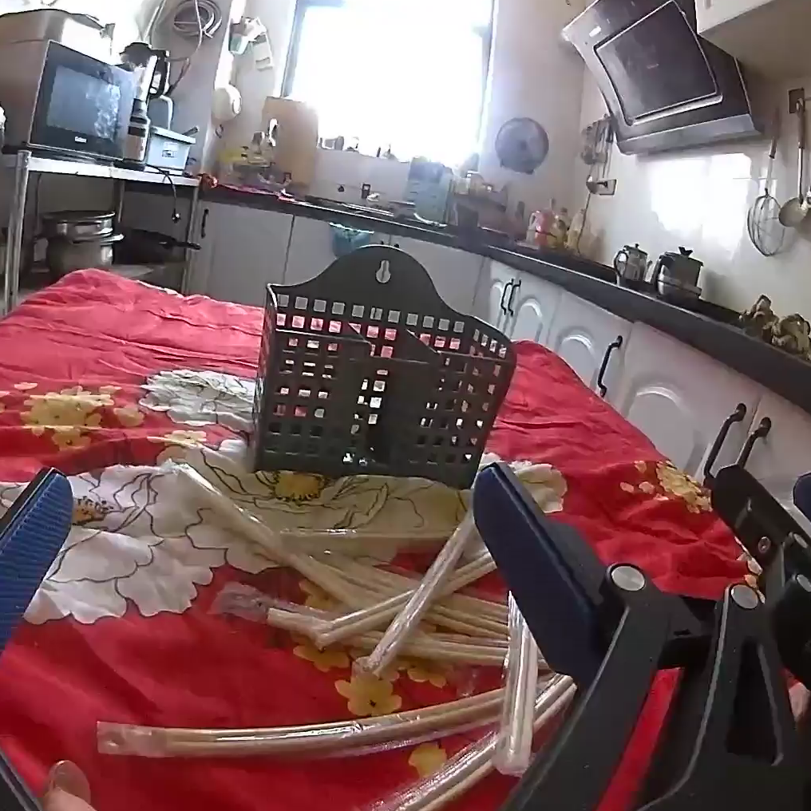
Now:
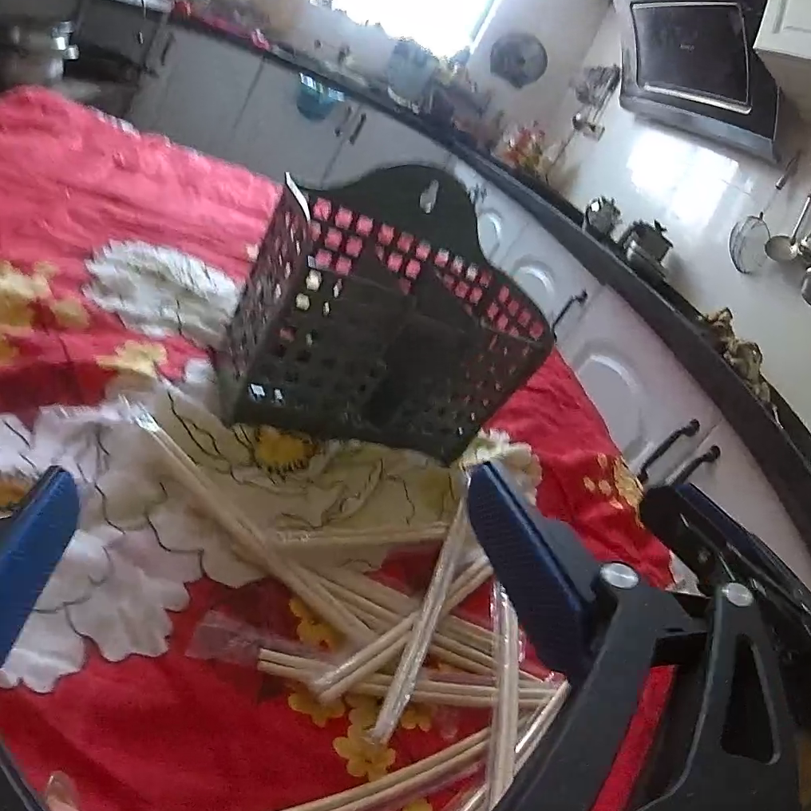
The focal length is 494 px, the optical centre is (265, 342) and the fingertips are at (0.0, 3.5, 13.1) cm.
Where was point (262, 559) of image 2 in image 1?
[276, 553]
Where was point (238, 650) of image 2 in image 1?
[248, 607]
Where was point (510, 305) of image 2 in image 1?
[482, 340]
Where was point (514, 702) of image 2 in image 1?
[532, 669]
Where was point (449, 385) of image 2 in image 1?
[433, 412]
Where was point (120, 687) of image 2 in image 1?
[149, 631]
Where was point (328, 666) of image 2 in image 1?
[326, 620]
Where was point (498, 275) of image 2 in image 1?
[471, 322]
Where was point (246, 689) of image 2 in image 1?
[257, 639]
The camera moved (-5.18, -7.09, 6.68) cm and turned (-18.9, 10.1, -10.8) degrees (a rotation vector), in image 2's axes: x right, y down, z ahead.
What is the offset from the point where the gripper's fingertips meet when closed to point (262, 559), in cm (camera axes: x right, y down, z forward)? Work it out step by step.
Match in image 1: (276, 553)
Lens distortion: small
Corrected for the turn = (276, 553) rotated by (18.9, -10.1, 10.8) degrees = (168, 371)
Disparity in y = 371 - 559 = -188 px
Pixels from centre = 371 - 342 = 29 px
Depth = (focal length * move down - pixels from centre * move ahead) / disparity = (494 * (-7.09) - 29 * 6.68) / (-188) = (-3502.46 - 193.72) / (-188) = -3696.18 / (-188) = 19.7 cm
Right of the camera ~ -0.1 cm
Down from the camera ~ 9.2 cm
Offset = (right, down, depth) - fingertips = (-0.1, 9.2, 19.7) - (0.0, 3.5, 13.1) = (-0.1, 5.7, 6.6) cm
Between the fingers? no
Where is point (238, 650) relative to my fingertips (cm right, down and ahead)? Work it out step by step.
Match in image 1: (248, 607)
Lens distortion: significant, but it mostly cancels in the depth
Corrected for the turn = (248, 607) rotated by (18.9, -10.1, 10.8) degrees = (134, 413)
Disparity in y = 413 - 650 = -237 px
Pixels from centre = 413 - 342 = 71 px
Depth = (focal length * move down - pixels from centre * move ahead) / disparity = (494 * (-7.09) - 71 * 6.68) / (-237) = (-3502.46 - 474.28) / (-237) = -3976.74 / (-237) = 16.8 cm
Right of the camera ~ -1.1 cm
Down from the camera ~ 12.3 cm
Offset = (right, down, depth) - fingertips = (-1.1, 12.3, 16.8) - (0.0, 3.5, 13.1) = (-1.1, 8.8, 3.7) cm
Between the fingers? no
